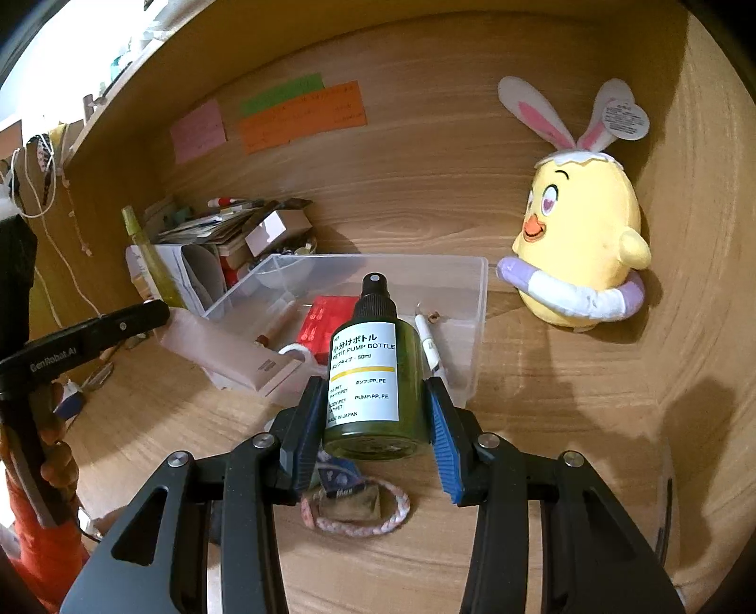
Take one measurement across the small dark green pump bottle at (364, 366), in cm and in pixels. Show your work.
Real size ~ 3.6 cm
Edges: (329, 366), (422, 366)
Apparent size = 422 - 329 = 93 px
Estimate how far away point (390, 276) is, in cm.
30.5
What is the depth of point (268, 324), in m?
0.34
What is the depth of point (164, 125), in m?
0.37
